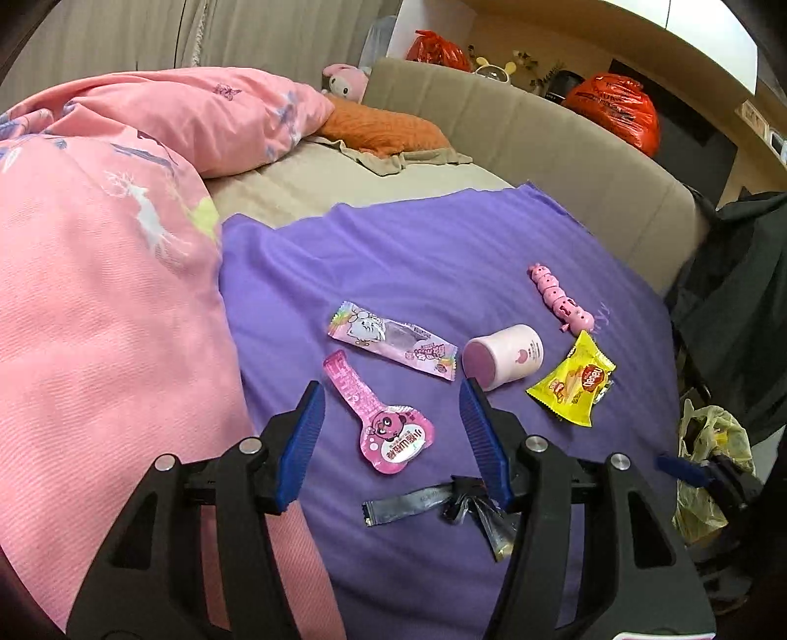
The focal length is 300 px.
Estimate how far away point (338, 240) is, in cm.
36.8
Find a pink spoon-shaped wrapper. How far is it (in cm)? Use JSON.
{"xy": [384, 424], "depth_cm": 19.8}
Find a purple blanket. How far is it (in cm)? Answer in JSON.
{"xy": [418, 256], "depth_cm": 37.8}
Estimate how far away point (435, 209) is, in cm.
51.8
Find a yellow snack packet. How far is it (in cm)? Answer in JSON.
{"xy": [573, 379], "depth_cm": 27.2}
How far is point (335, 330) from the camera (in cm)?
24.6
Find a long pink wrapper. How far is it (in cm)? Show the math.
Pixel: (389, 340)
Edge pixels: (333, 316), (455, 363)
Size in pixels = √((455 − 333)² + (363 − 316)²) = 131 px
Actual size ≈ 11.7 cm
Depth = focal length × actual size ÷ size in pixels = 300 × 11.7 ÷ 131 = 26.8 cm
